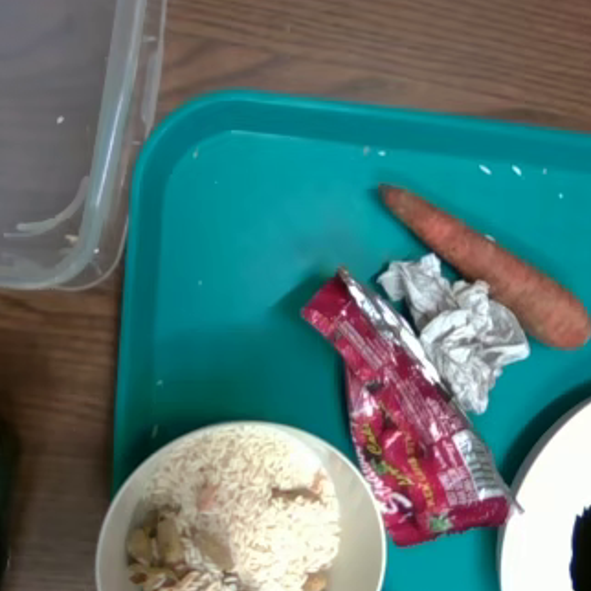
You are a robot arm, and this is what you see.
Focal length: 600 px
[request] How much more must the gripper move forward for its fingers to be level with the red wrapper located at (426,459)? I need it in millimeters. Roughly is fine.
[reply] 147 millimetres forward.
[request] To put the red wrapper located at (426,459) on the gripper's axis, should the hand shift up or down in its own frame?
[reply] It's down.
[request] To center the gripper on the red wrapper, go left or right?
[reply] Right, as far as I can tell.
